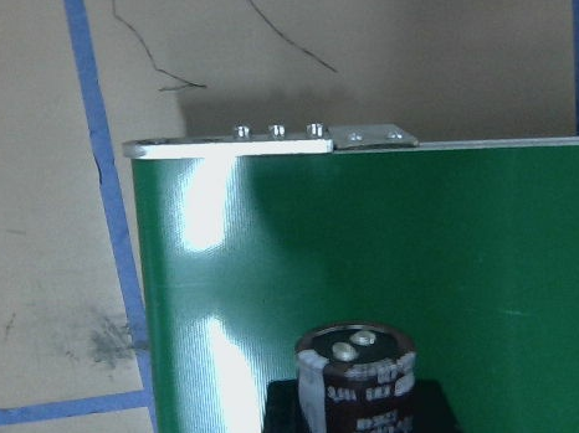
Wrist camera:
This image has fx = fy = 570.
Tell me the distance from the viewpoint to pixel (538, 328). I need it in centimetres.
approximately 23.8cm
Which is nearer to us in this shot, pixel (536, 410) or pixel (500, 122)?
pixel (536, 410)
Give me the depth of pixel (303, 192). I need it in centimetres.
approximately 22.5cm
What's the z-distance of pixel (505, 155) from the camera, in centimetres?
approximately 22.1cm
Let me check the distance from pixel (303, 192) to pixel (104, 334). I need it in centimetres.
approximately 15.8cm
